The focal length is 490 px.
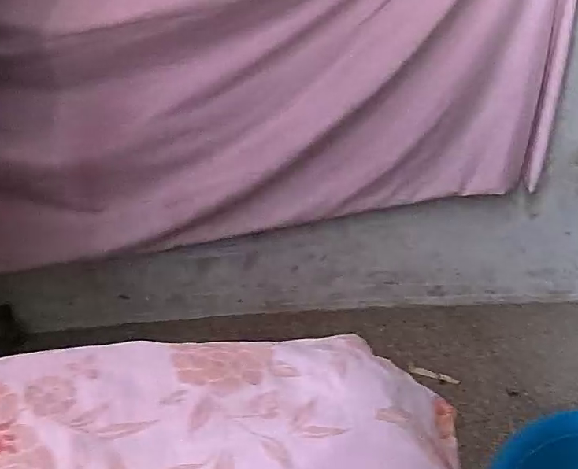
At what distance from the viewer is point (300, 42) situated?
0.925 metres

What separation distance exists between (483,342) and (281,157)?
719 mm

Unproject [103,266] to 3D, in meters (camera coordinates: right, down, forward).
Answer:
(-0.424, 0.054, 1.060)

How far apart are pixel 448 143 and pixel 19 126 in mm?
905

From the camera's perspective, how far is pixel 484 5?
0.928 meters

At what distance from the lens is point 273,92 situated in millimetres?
949

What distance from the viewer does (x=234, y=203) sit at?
3.318ft

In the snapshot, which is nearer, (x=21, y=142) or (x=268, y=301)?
(x=21, y=142)

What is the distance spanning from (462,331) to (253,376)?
3.540ft

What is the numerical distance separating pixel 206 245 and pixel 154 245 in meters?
0.139

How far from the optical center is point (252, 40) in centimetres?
89.5

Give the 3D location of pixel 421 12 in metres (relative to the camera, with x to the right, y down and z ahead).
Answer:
(0.254, -0.481, 0.922)

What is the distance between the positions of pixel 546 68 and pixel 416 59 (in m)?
0.351

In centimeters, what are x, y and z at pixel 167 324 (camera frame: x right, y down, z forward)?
(-30.0, 21.0, 115.2)

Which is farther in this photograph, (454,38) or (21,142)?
(454,38)

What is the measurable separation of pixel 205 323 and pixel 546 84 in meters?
1.021

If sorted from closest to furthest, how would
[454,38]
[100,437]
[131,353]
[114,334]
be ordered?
[100,437] < [131,353] < [454,38] < [114,334]

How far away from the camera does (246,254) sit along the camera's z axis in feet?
3.741

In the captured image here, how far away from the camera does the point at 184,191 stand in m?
0.975

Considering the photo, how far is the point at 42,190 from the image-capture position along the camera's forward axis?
34.96 inches

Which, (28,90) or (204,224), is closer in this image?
(28,90)

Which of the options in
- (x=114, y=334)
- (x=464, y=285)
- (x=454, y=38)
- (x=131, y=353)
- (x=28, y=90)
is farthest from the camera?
(x=464, y=285)

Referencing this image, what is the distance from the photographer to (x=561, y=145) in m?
1.202
